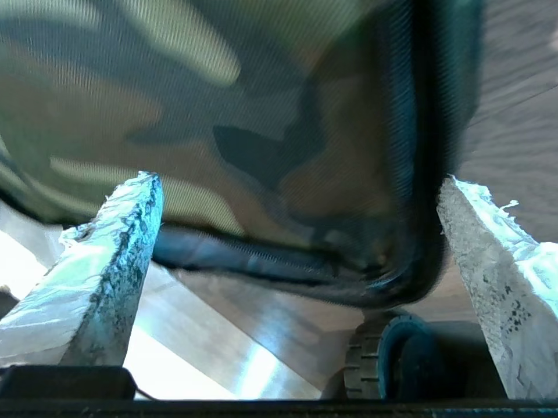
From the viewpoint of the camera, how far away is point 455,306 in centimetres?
43.6

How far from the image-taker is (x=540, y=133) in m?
0.26

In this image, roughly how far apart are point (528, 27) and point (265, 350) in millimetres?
700

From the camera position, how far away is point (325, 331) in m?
0.61

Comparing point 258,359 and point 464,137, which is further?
point 258,359

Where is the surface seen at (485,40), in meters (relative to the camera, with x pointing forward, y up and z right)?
(0.238, 0.105, 0.129)

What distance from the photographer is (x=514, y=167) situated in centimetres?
28.8

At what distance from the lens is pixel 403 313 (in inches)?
19.11

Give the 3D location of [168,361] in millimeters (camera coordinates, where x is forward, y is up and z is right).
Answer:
(1177, -486, -350)

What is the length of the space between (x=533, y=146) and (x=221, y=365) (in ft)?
2.97

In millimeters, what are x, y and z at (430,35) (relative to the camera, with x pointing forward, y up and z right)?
(234, 107, 93)

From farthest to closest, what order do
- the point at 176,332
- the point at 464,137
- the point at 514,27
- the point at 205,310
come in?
the point at 176,332
the point at 205,310
the point at 464,137
the point at 514,27

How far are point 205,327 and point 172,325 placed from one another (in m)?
0.13

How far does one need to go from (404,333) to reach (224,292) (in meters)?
0.31

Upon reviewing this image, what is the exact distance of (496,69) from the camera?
246 mm

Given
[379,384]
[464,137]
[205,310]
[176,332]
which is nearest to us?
[464,137]

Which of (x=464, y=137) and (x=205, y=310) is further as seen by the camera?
(x=205, y=310)

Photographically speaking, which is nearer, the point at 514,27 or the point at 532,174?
the point at 514,27

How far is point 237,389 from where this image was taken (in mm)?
1092

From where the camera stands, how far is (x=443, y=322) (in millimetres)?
465

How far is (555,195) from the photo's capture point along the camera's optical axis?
0.29m

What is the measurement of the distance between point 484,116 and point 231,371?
0.91m

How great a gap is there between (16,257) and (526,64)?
1.28m
